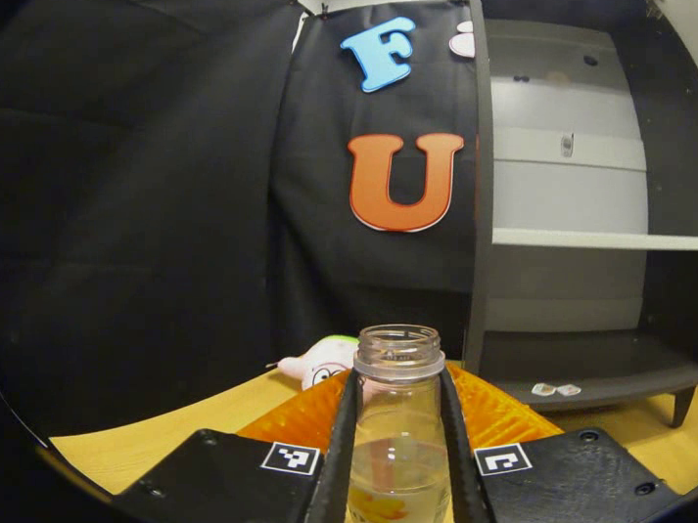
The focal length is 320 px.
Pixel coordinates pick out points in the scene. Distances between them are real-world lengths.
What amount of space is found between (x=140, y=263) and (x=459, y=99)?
951 millimetres

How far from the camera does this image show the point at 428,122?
0.721 meters

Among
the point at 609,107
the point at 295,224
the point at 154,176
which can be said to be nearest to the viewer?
the point at 609,107

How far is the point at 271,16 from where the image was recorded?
0.717m

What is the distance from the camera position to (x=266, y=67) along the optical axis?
77.0 centimetres

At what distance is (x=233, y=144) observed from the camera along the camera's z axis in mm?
762

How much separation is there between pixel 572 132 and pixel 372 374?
0.590 metres

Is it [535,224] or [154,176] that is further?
[154,176]

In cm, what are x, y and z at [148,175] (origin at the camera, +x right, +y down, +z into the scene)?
(-50.8, -21.5, 63.2)

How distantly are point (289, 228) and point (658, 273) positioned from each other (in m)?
0.887

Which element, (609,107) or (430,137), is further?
(430,137)

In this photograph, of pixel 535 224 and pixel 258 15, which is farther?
pixel 258 15

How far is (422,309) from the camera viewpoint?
73.7cm

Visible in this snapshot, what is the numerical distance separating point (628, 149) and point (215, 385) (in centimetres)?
120.0

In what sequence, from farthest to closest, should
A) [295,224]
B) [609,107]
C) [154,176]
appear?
[295,224], [154,176], [609,107]

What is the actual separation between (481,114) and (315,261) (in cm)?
66.1

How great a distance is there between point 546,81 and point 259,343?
1.052 m

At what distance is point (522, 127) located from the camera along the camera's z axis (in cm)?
45.9

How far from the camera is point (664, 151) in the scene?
287 mm

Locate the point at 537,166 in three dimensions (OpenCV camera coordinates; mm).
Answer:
(331, -188, 457)

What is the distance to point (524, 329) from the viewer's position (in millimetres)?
483

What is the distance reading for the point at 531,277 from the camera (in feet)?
1.548

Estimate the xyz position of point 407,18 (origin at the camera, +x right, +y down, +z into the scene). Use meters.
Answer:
(0.150, -0.932, 0.743)
